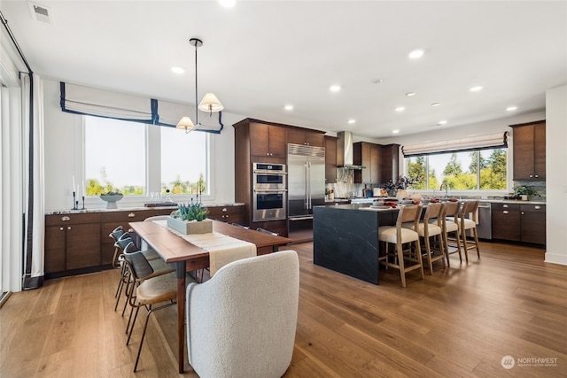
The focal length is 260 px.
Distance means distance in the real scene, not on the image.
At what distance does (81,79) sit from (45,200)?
1713 mm

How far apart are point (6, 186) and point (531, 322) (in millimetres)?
5250

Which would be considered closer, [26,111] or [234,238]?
[234,238]

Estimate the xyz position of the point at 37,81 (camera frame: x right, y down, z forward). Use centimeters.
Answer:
(-288, -127, 304)

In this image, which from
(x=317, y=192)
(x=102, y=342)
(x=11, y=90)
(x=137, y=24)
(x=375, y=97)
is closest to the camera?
(x=102, y=342)

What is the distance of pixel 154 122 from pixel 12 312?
115 inches

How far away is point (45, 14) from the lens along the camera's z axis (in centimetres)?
216

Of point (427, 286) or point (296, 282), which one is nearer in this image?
point (296, 282)

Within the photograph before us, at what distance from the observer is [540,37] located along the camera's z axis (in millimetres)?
2514

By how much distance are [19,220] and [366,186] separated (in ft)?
23.3

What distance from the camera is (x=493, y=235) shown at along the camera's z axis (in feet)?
17.1

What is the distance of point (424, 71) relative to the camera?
324 cm

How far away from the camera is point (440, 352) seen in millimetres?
1764

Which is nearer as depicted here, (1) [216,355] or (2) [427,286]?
(1) [216,355]

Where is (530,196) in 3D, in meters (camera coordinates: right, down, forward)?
(4.89, 0.16, 5.13)

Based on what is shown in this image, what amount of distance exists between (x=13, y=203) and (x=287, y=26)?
3486 millimetres

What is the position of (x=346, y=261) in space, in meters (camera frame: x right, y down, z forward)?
(0.82, 0.94, 3.35)

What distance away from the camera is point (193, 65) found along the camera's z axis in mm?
3066

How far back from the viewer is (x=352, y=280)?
10.4 feet

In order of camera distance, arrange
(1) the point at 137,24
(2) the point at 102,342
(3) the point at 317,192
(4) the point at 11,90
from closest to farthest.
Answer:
1. (2) the point at 102,342
2. (1) the point at 137,24
3. (4) the point at 11,90
4. (3) the point at 317,192

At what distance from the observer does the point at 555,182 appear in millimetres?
3836

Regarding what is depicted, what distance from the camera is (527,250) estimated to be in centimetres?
458

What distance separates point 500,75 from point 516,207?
285cm
